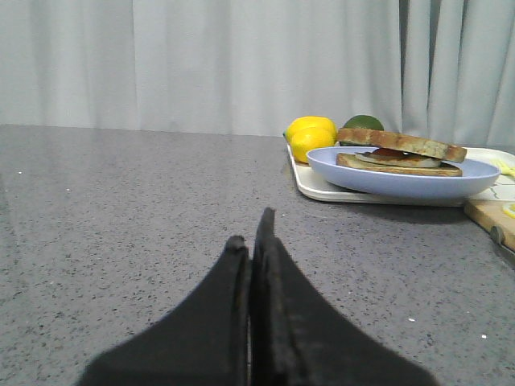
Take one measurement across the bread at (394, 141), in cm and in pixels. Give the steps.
Physical size ≈ 15.6 cm
Edges: (338, 132), (465, 154)
Size in pixels = √((465 − 338)² + (154 − 132)²) = 129 px
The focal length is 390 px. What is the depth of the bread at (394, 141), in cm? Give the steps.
Distance = focal length × physical size ÷ size in pixels = 390 × 15.6 ÷ 129 = 47.2 cm
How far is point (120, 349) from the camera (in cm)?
6.2
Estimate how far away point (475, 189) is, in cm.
40.6
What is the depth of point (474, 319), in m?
0.27
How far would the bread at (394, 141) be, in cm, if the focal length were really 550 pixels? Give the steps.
Distance = focal length × physical size ÷ size in pixels = 550 × 15.6 ÷ 129 = 66.5 cm
